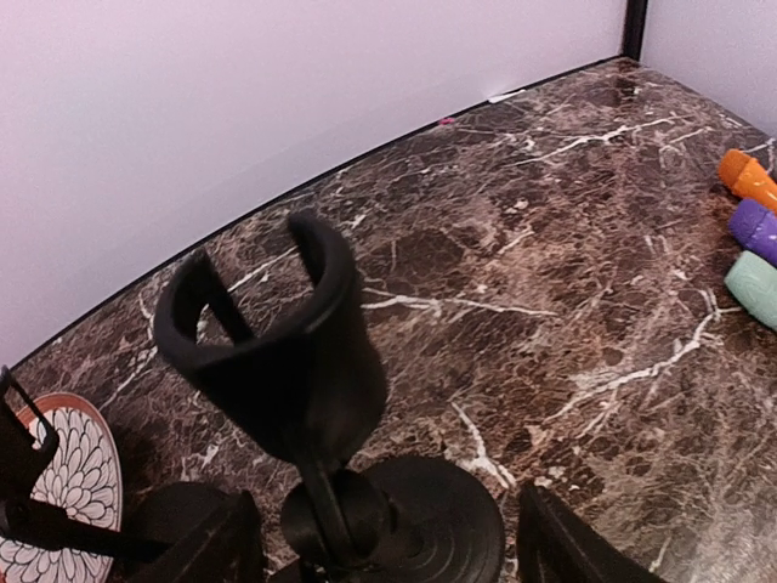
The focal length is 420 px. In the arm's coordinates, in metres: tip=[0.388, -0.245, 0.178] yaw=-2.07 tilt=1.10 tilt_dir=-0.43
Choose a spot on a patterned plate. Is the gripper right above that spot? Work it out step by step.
Patterned plate: at (81, 480)
Going straight down, the gripper lands at: (388, 513)
Gap right in the picture: about -0.284 m
Gap up in the picture: about 0.030 m
Picture right, in the arm's axes = (cos(yaw), sin(yaw)) = (cos(-2.07), sin(-2.07)) = (-0.479, -0.878)
Picture up, in the arm's axes = (-sin(yaw), cos(yaw)) = (0.878, -0.479)
Move = gap right * picture right + gap up * picture up = -0.284 * (-0.479, -0.878) + 0.030 * (0.878, -0.479) = (0.162, 0.235) m
Goal = tip + move = (0.388, -0.245) + (0.162, 0.235) = (0.550, -0.010) m
Length of the move = sqrt(0.162^2 + 0.235^2) = 0.285 m
Lined up (within 0.02 m)? 0.285 >= 0.02, so no
